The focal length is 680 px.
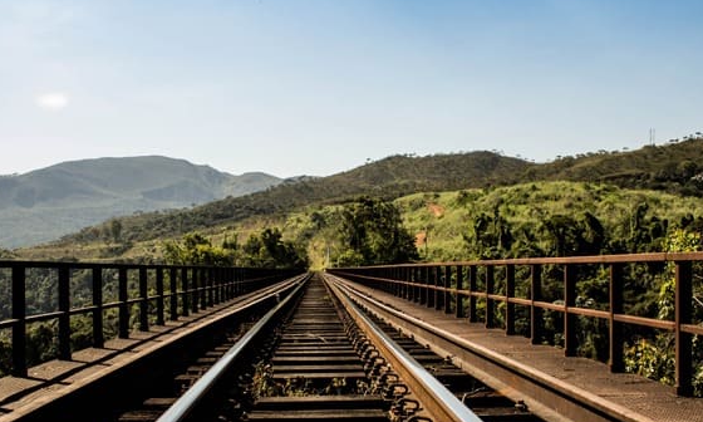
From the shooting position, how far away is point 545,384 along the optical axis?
17.6ft

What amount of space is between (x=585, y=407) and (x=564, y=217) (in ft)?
154

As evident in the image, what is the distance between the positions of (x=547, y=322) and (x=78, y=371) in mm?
39385

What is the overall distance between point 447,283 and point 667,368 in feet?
41.0

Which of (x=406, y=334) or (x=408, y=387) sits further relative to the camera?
(x=406, y=334)

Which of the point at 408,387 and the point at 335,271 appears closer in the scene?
the point at 408,387

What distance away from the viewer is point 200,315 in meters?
15.3

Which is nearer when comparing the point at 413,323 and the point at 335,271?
the point at 413,323

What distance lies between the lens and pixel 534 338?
29.9 ft

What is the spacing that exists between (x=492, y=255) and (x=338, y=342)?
42780 mm

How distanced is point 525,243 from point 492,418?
167 feet

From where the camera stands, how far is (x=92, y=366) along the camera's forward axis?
7.14m

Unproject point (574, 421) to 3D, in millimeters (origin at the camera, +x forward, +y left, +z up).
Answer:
(4797, -1577, -1494)

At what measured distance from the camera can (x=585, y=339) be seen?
136 ft

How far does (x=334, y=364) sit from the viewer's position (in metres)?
7.65

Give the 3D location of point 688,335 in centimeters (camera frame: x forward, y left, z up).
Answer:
(522, -254, -95)

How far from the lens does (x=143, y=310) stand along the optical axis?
444 inches

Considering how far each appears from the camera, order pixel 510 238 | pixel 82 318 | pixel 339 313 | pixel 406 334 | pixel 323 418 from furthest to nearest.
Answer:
pixel 510 238 > pixel 82 318 > pixel 339 313 > pixel 406 334 > pixel 323 418

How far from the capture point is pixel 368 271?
36842 mm

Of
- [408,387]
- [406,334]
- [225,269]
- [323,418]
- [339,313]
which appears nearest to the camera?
[323,418]

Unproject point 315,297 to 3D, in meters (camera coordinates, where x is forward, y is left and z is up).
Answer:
(26.25, 1.40, -3.36)

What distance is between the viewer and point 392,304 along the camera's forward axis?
17.7 m

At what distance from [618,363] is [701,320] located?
20.1 metres
